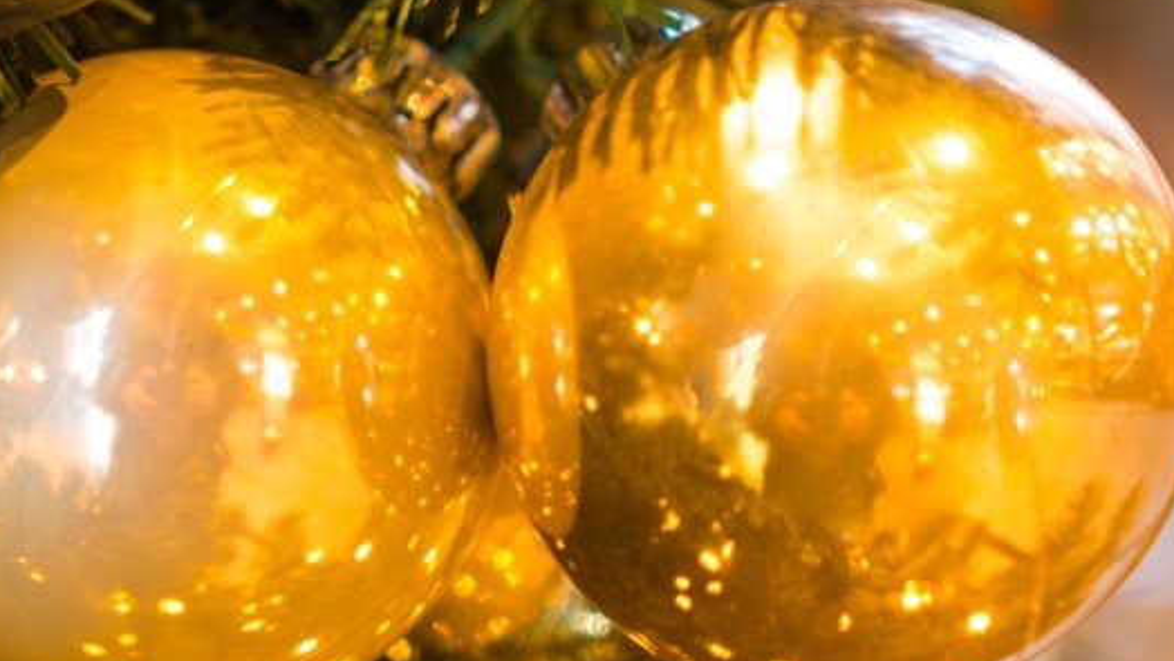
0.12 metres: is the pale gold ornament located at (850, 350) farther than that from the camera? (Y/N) Y
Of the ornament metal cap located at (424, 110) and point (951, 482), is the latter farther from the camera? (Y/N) N
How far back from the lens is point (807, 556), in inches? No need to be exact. 9 inches
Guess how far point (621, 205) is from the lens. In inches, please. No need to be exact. 9 inches
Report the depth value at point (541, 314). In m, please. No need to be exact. 0.23 metres
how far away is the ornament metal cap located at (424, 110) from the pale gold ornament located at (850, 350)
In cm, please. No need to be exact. 5 centimetres
